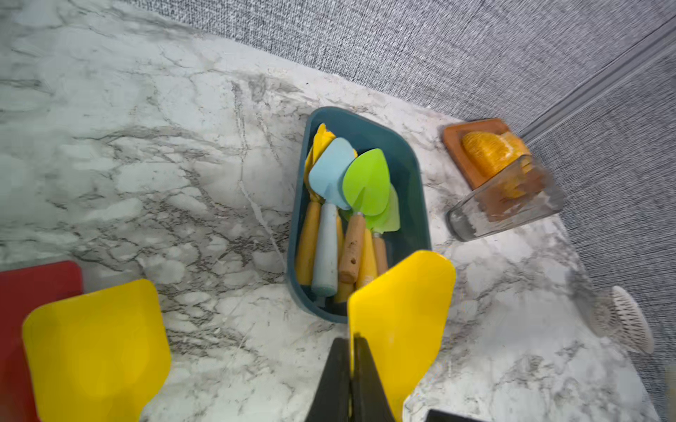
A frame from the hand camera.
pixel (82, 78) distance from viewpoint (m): 0.239
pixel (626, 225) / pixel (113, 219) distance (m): 0.883
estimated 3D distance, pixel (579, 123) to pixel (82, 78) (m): 0.931
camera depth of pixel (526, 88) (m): 0.554
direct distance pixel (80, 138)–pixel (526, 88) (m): 0.780
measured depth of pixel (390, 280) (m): 0.108
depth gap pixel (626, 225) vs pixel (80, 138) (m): 0.302
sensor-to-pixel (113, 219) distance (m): 0.208
